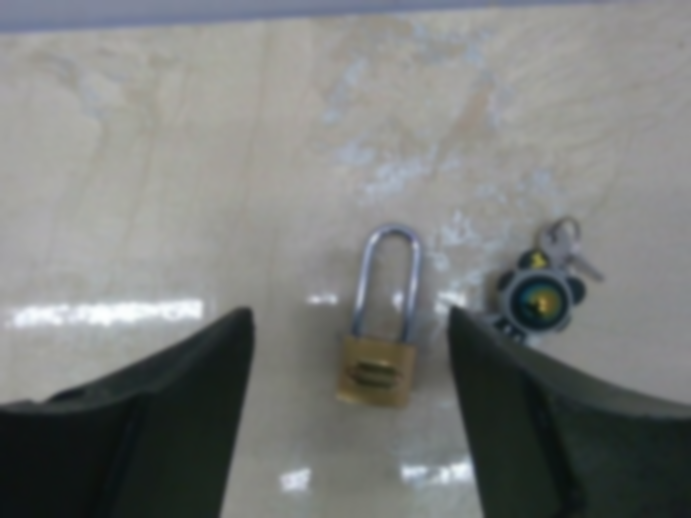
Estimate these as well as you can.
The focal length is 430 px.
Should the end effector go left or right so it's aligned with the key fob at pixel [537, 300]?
right
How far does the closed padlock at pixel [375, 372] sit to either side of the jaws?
1.0 cm right
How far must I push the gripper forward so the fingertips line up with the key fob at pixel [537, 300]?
1.1 cm
